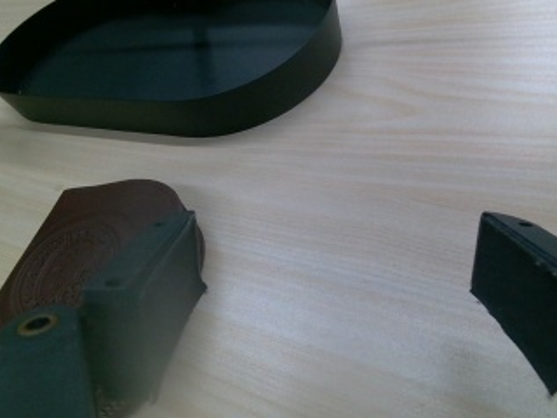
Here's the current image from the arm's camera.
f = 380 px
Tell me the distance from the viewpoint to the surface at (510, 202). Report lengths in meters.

Roughly 0.154 meters.

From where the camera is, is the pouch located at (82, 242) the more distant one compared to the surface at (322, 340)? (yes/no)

Yes.

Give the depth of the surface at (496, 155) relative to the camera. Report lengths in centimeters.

16.8 centimeters or so.

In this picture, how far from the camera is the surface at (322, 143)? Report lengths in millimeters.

The depth is 203 millimeters.

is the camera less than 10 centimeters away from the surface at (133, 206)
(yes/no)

No.

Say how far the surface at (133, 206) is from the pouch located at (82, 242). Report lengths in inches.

About 1.0 inches.

